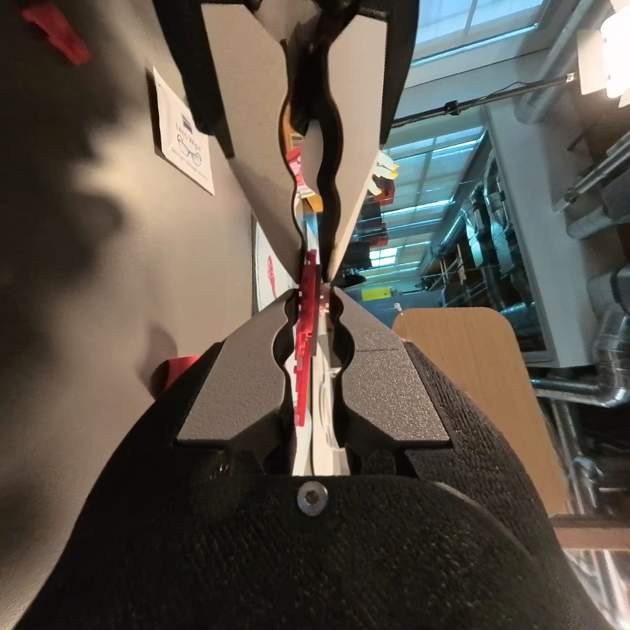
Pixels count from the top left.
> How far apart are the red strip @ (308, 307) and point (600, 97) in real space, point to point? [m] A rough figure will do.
3.9
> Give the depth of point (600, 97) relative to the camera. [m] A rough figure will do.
2.4
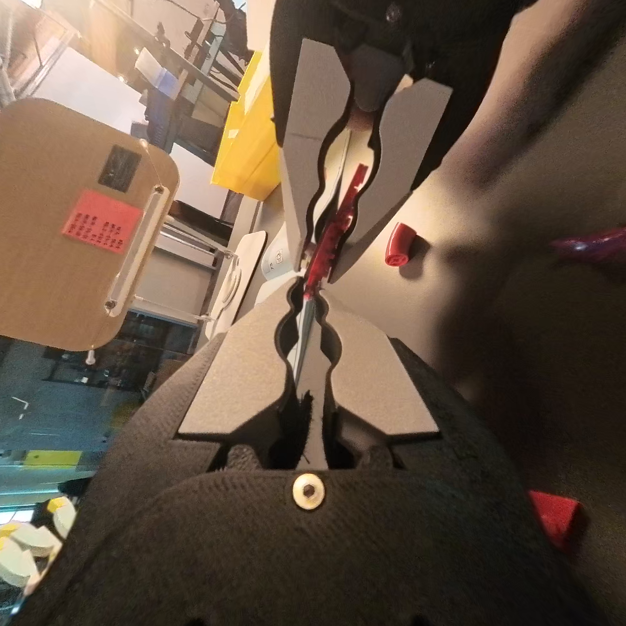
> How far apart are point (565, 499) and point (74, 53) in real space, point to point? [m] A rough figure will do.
6.8
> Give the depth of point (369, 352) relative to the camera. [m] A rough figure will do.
0.1
